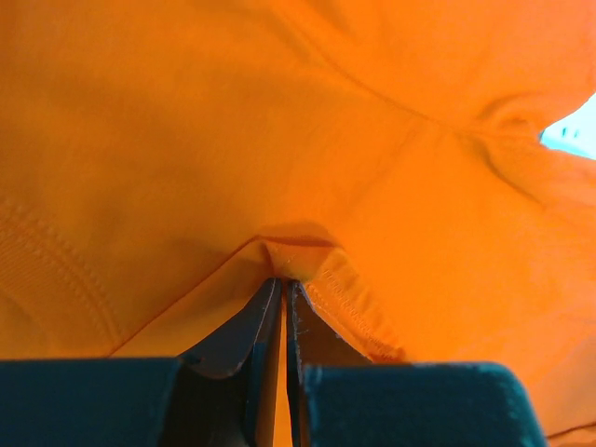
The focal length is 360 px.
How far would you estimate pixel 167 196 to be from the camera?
0.401 feet

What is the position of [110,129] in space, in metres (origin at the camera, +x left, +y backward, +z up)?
(0.058, -0.108, 0.029)

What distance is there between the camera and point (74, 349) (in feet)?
0.42

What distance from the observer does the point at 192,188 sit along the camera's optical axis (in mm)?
125

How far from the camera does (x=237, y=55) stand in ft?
0.38

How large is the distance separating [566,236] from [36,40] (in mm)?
287

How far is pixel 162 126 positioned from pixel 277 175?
0.04 m

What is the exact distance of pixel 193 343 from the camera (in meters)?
0.15

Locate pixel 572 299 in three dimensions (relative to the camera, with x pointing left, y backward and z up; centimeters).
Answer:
(-20.3, -27.2, -5.5)

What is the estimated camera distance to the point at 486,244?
8.08 inches

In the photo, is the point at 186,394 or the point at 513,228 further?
the point at 513,228

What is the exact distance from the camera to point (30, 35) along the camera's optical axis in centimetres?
9.5

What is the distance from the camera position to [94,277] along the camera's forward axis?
0.12 meters

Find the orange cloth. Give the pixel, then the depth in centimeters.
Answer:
(372,140), 14.9 centimeters

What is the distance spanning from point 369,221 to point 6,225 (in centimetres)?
12.9

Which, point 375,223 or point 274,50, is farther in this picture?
point 375,223

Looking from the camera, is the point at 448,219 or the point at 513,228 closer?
the point at 448,219

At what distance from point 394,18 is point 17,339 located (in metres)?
0.17
